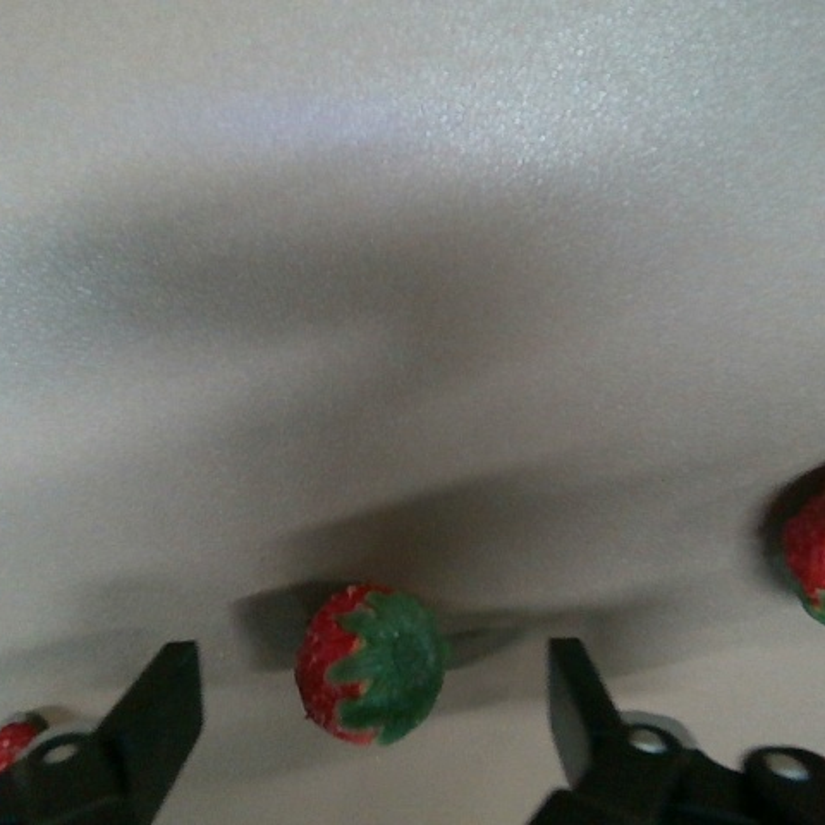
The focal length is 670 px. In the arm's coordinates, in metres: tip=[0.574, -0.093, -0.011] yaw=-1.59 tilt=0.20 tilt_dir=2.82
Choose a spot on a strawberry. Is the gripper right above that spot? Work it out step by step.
Strawberry: pixel (370, 662)
Going straight down, the gripper lands at: (374, 657)
Offset right in the image: about 0.002 m
Offset up in the image: about 0.018 m
Image right, in the arm's axes = (cos(yaw), sin(yaw)) = (cos(-1.59), sin(-1.59)) = (-0.019, -1.000)
Image up, in the arm's axes = (-sin(yaw), cos(yaw)) = (1.000, -0.019)
Move = offset right * image right + offset up * image up = 0.002 * (-0.019, -1.000) + 0.018 * (1.000, -0.019) = (0.018, -0.002) m
New position = tip + move = (0.574, -0.093) + (0.018, -0.002) = (0.592, -0.095) m
Distance to move = sqrt(0.018^2 + (-0.002)^2) = 0.018 m
Lined up (within 0.02 m)? 0.018 < 0.02, so yes
